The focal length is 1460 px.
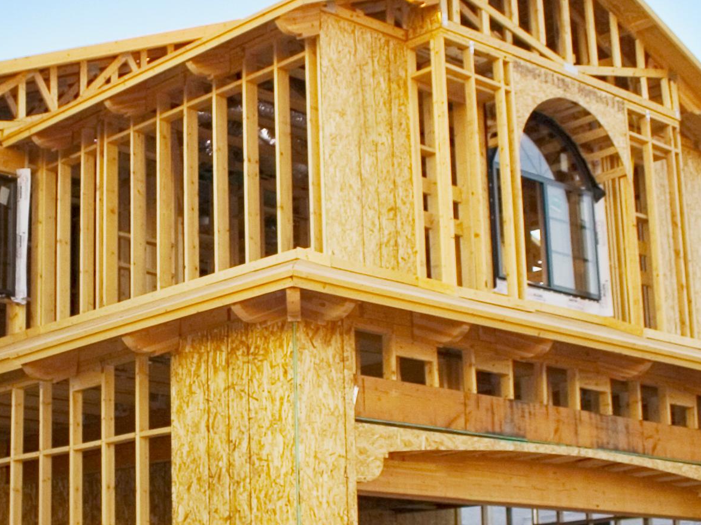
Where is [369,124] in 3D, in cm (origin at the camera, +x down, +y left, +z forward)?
(-146, -18, 1562)

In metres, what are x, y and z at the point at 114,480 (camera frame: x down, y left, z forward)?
(2.12, 2.28, 13.93)

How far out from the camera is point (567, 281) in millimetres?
17186

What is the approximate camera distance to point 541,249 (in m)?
17.2

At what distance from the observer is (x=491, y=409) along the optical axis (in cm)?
1409

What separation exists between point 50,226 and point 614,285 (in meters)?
7.09

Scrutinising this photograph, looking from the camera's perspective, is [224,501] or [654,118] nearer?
[224,501]

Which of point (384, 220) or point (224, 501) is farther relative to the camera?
point (384, 220)

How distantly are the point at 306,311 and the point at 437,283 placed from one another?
326 centimetres

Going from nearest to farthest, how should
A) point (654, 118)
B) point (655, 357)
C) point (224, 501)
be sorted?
point (224, 501) → point (655, 357) → point (654, 118)

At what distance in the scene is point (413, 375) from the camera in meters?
15.6

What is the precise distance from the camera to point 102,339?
13.2 m

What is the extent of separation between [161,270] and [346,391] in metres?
4.34

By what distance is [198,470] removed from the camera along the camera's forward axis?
41.9ft

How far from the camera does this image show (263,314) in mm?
12302

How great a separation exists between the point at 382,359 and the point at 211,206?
485cm

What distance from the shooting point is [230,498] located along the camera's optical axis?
12429 mm

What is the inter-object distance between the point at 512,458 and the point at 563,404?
1548 mm

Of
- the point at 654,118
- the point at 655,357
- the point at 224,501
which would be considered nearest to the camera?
the point at 224,501

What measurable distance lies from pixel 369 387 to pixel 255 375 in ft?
3.49

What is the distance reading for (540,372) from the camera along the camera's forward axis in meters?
14.9

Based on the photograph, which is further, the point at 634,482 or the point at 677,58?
the point at 677,58

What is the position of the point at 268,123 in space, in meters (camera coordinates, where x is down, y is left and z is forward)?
(-1.76, 1.04, 18.50)
